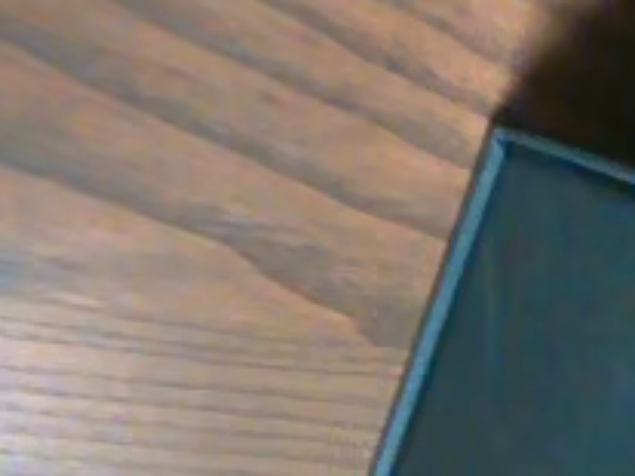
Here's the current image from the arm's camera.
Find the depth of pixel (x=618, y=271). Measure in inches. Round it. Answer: 6 in
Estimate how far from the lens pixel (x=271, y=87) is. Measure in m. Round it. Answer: 0.16 m
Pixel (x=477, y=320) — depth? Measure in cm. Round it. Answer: 19 cm
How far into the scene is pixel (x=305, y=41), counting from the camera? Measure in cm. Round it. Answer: 16 cm
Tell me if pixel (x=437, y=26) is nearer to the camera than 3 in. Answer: no
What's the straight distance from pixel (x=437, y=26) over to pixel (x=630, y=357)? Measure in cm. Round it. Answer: 7 cm
